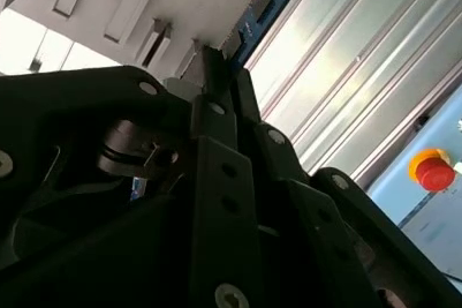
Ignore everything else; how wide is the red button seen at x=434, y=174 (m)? My estimate is 0.029 metres.
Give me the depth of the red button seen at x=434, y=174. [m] 0.384 metres, roughly.
